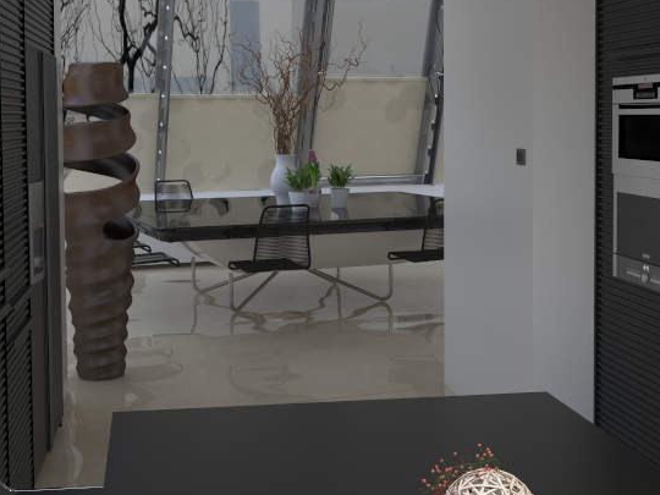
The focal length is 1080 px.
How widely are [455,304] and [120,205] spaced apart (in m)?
1.96

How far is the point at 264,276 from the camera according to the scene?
10.2 m

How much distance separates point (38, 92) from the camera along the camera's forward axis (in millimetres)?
4524

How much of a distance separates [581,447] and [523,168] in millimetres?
2646

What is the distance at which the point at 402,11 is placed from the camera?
37.7 feet

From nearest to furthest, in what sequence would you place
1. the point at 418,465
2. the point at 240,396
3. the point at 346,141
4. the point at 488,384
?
the point at 418,465, the point at 488,384, the point at 240,396, the point at 346,141

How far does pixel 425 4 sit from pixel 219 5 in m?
2.31

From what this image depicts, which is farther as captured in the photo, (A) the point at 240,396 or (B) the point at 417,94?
(B) the point at 417,94

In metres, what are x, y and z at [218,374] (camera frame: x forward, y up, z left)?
(6.41, -0.74, 0.66)

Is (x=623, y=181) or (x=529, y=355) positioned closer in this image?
(x=623, y=181)

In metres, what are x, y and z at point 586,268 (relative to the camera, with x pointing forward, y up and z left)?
(4.66, -0.09, -1.09)

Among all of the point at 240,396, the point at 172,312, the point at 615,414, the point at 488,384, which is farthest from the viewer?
the point at 172,312

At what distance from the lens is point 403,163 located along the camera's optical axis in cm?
1216

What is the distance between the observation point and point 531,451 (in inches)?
84.4

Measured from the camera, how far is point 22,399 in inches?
161

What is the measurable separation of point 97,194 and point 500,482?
15.6 feet

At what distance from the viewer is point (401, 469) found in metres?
2.04

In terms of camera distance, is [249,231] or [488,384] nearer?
[488,384]

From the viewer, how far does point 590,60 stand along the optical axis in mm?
4556

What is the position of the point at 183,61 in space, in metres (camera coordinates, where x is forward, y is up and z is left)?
(10.81, 1.87, 1.47)

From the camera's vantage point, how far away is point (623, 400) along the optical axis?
4442mm

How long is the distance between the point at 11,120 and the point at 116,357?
271 centimetres

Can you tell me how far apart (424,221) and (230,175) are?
12.3 ft
